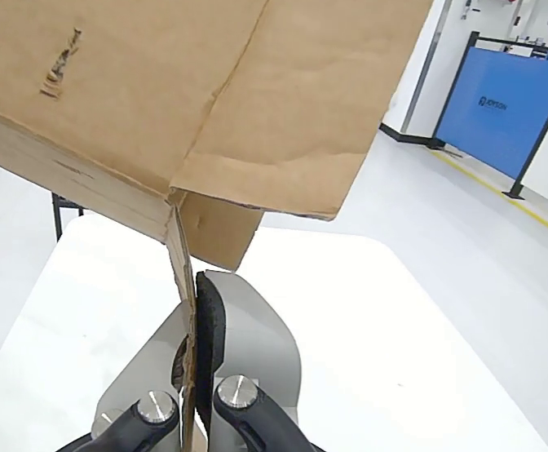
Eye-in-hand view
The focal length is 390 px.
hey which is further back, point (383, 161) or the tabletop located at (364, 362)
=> The farther one is point (383, 161).
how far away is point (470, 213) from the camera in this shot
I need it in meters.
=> Approximately 3.067 m.
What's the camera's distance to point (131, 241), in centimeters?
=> Its depth is about 59.8 cm.
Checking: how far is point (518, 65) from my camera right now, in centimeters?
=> Roughly 365.0 cm from the viewpoint.
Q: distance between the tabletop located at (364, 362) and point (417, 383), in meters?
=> It comes to 0.063 m.
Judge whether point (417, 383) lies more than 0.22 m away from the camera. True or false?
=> true
